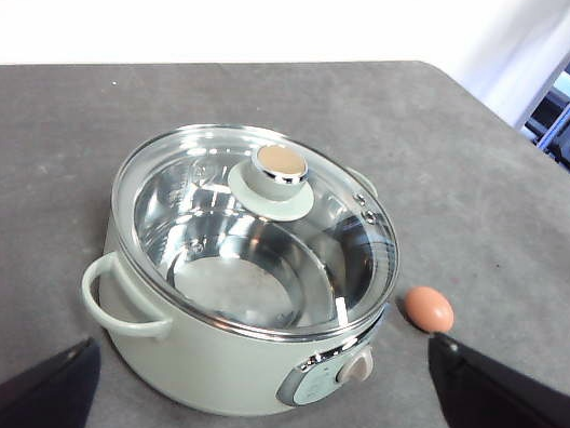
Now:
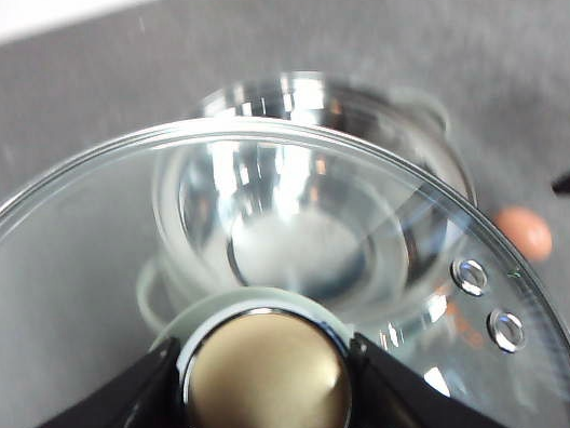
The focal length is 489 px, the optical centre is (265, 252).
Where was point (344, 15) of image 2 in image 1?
[294, 115]
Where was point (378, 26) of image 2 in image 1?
[321, 129]
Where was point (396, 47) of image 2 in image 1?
[335, 147]
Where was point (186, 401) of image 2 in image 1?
moved
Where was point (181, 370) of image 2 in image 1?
moved
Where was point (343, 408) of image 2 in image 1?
moved
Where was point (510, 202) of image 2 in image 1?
[419, 283]
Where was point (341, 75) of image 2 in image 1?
hidden
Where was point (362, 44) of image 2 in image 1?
[306, 139]
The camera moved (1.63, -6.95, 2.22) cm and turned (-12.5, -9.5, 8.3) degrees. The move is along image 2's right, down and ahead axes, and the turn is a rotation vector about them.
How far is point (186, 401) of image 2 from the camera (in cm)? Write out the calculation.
Match in image 1: it moved, so can't triangulate
Estimated depth ~ 10.7 cm
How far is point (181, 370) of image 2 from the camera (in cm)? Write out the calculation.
Match in image 1: it moved, so can't triangulate
Estimated depth ~ 10.9 cm
